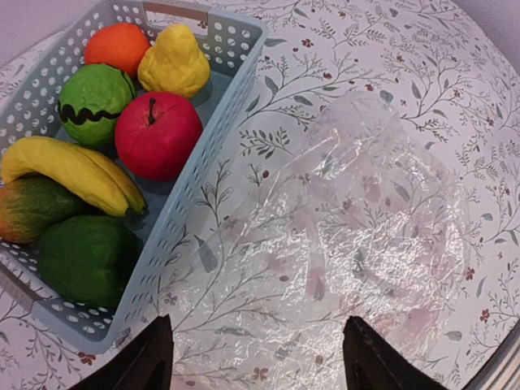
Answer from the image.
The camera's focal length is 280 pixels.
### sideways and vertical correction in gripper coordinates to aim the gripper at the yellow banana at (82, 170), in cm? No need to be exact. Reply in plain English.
You'd move 14 cm left and 2 cm up.

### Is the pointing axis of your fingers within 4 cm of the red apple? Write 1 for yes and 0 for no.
0

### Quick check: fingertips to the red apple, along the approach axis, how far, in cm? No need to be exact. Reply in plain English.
I'd say 14 cm.

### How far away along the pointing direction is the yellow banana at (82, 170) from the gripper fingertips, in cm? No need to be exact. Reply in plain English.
I'd say 11 cm.

